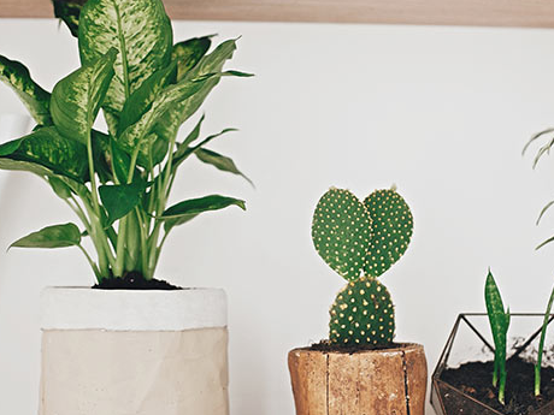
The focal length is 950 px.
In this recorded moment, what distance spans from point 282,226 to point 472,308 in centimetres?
25

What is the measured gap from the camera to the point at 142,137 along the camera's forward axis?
35.4 inches

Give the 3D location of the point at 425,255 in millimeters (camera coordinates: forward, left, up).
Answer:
(1155, -181, -59)

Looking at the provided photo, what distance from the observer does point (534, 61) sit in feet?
3.85

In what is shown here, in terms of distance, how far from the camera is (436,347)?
1142 millimetres

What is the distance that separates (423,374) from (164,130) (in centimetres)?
34

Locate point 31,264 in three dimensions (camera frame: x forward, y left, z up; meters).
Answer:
(1.15, 0.29, -0.07)

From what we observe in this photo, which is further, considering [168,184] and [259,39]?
[259,39]

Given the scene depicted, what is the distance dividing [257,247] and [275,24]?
0.90 feet

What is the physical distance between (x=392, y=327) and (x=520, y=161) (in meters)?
0.34

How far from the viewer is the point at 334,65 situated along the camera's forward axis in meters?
1.17

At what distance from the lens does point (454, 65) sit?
117 centimetres

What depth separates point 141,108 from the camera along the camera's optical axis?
89cm

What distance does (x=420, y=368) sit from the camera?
0.91 metres

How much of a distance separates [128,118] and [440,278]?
458 mm

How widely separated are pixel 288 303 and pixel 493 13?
0.42 m

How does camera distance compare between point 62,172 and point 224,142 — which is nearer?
point 62,172

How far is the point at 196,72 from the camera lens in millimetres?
902

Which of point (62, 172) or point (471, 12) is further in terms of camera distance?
point (471, 12)

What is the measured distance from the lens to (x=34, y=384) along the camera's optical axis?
114 cm

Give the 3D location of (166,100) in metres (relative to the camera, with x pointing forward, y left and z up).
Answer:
(0.87, 0.10, 0.10)
